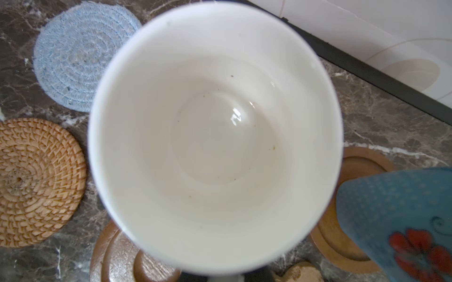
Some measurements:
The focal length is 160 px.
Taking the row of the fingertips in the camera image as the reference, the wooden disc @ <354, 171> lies above it.
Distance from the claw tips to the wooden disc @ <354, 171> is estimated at 144 mm.
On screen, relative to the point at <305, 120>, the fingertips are lower.
